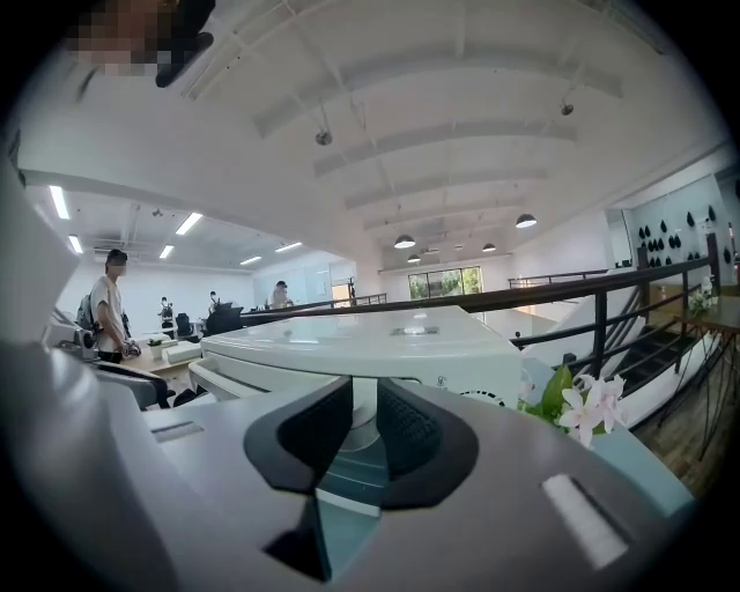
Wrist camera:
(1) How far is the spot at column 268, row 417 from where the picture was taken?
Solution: 5.2 centimeters.
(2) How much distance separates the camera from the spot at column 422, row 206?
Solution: 427.6 centimeters.
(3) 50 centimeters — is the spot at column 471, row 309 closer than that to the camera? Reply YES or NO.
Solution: NO.
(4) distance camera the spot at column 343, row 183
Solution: 332.0 centimeters.
